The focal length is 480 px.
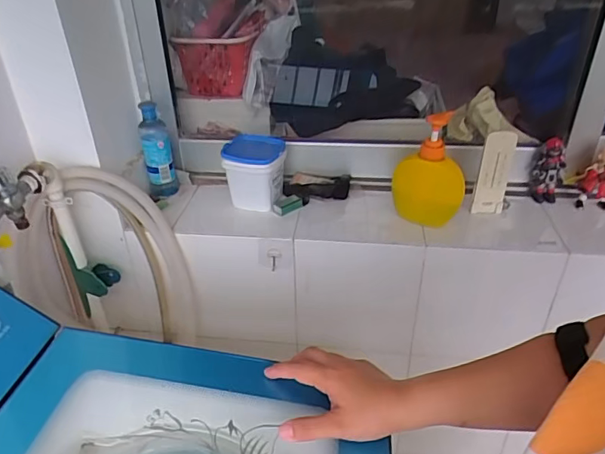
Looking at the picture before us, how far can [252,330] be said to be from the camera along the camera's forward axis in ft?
2.777

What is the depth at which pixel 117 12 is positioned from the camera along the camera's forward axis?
2.491 feet

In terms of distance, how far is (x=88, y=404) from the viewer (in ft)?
1.621

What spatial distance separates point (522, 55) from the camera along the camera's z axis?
0.882m

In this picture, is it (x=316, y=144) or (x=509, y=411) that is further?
(x=316, y=144)

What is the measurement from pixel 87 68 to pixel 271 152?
373 mm

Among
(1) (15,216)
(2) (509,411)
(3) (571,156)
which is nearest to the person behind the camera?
(2) (509,411)

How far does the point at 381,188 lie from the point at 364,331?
25.8cm

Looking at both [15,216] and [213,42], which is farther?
[213,42]

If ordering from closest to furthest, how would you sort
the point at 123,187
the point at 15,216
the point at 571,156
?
the point at 15,216, the point at 123,187, the point at 571,156

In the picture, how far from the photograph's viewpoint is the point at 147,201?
0.724 m

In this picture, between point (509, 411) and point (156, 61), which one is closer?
point (509, 411)

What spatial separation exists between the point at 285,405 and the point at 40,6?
579 millimetres

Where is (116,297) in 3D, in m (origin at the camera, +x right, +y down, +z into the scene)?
(-0.330, 0.124, 0.835)

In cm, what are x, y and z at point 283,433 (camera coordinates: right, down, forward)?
(-1.8, 19.5, 44.8)

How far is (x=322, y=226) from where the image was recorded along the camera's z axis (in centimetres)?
84.7

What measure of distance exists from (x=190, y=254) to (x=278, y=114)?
54.0cm

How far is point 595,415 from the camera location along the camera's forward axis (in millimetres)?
273

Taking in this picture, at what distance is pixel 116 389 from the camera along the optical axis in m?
0.495

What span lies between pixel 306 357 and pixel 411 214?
0.350 m

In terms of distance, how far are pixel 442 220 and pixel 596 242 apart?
1.054 ft

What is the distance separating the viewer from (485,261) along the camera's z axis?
0.732 m

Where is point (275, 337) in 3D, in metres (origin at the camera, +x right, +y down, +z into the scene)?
(-0.049, 0.199, 0.852)
